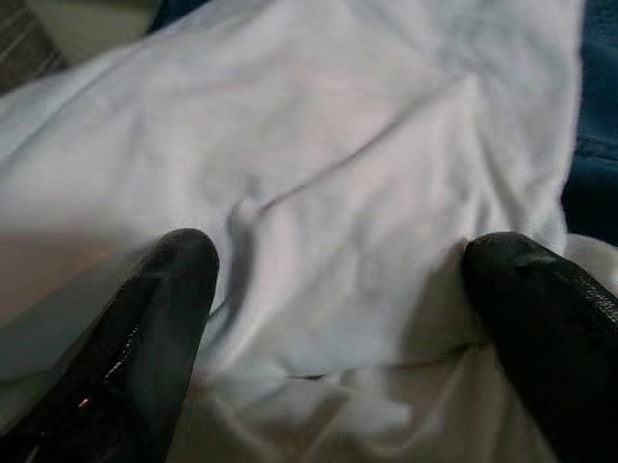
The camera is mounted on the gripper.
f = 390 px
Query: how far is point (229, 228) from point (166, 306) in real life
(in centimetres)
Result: ~3.9cm
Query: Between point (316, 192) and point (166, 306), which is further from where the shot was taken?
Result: point (316, 192)
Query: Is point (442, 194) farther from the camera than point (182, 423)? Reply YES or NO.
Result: YES
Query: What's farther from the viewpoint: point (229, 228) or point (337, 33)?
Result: point (337, 33)
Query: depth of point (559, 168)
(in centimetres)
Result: ~11.9cm
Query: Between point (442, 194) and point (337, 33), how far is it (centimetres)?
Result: ~7.0cm
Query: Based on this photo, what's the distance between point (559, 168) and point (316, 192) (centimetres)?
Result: ~7.6cm
